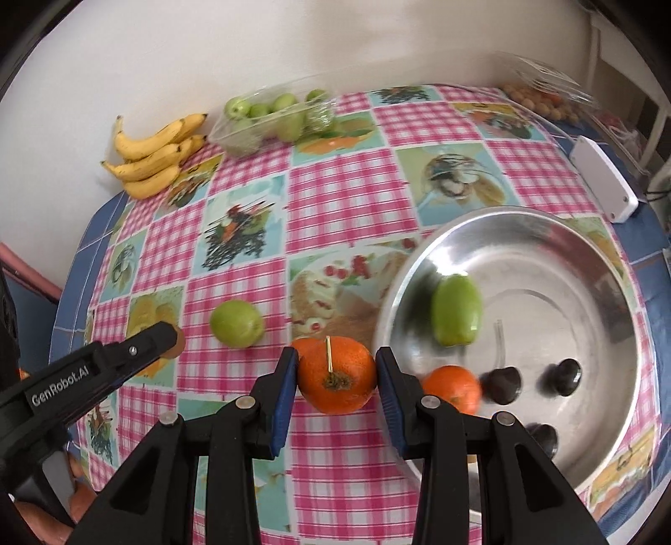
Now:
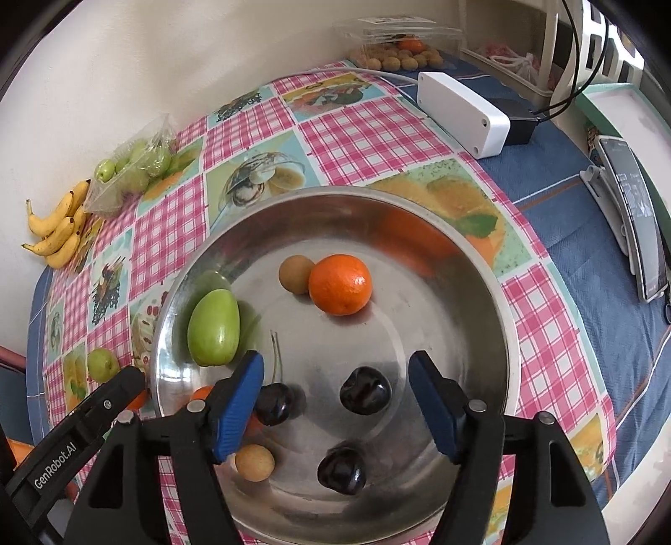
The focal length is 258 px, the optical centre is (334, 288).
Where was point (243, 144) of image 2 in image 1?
[434, 137]
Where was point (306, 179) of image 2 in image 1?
[507, 196]
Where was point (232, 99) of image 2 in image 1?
[393, 86]
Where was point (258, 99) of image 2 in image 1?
[426, 97]
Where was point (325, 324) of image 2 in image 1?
[537, 322]
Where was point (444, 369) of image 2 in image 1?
[600, 371]
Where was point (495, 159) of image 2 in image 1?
[620, 226]
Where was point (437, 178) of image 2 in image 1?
[592, 230]
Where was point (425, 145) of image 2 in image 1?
[582, 199]
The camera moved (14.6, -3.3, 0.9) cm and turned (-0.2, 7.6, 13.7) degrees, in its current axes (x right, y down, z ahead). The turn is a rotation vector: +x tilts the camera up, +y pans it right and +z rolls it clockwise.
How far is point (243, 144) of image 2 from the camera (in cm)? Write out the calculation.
In image 1: (434, 137)
Lens distortion: too large to triangulate
Depth by eye ~ 25.8 cm
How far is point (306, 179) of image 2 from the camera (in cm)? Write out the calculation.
In image 1: (507, 196)
Lens distortion: too large to triangulate
Depth by eye ~ 21.7 cm
